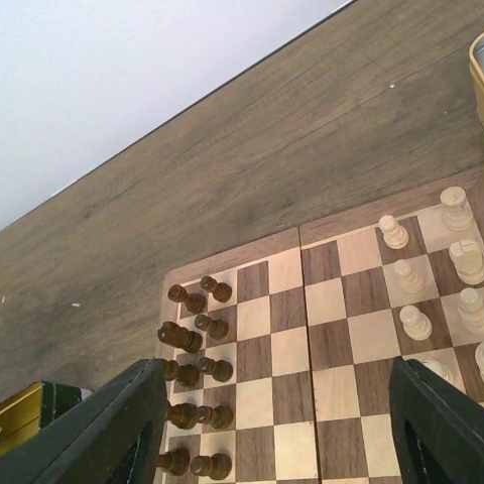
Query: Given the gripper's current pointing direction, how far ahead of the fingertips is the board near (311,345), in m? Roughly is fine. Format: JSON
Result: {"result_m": 0.14}
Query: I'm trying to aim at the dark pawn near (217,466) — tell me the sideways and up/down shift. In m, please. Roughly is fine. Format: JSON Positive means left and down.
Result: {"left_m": 0.04, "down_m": 0.16}
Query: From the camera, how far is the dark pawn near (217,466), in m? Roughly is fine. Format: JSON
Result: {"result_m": 0.25}
